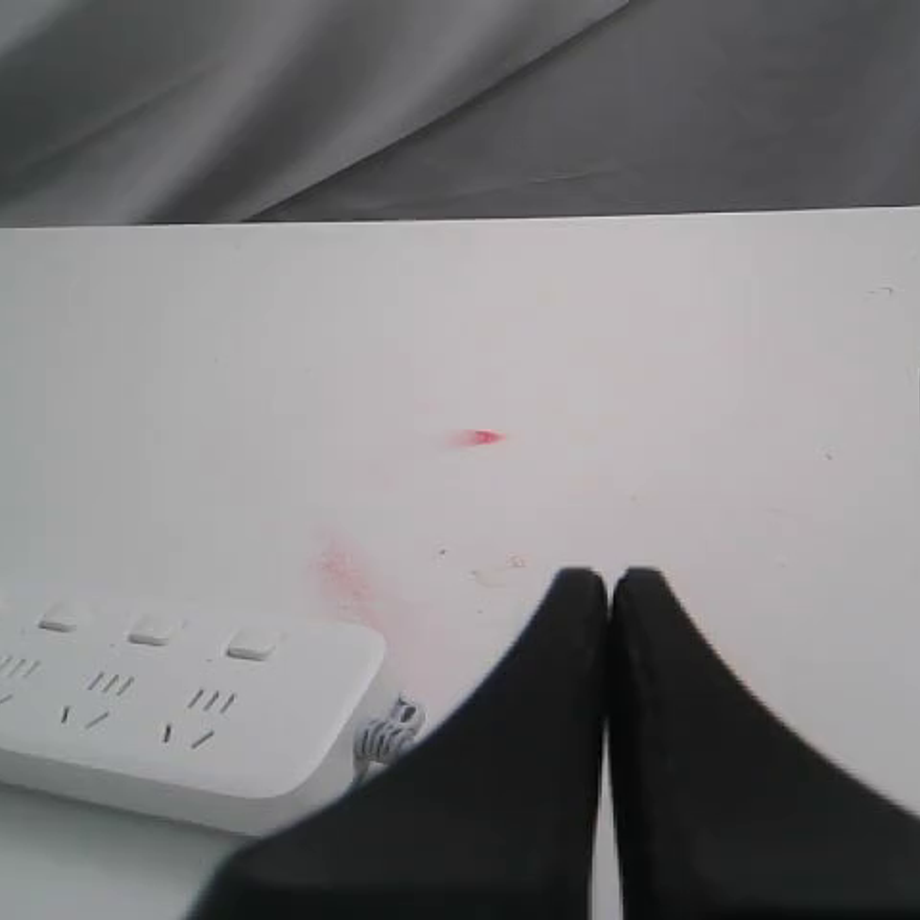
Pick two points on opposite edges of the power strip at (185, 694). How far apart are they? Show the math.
Real span ≈ 7.4 cm
Opposite edges: (172, 818), (194, 614)
Span in pixels = √((194 - 172)² + (818 - 614)²) = 205 px
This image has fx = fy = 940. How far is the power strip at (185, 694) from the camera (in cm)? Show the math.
Depth = focal length · real span / span in pixels = 940 · 7.4 / 205 = 33.9 cm
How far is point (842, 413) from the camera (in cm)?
46.6
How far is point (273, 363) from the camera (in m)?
0.580
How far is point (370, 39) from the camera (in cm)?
120.7
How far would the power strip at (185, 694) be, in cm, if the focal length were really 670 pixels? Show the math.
Depth = focal length · real span / span in pixels = 670 · 7.4 / 205 = 24.2 cm
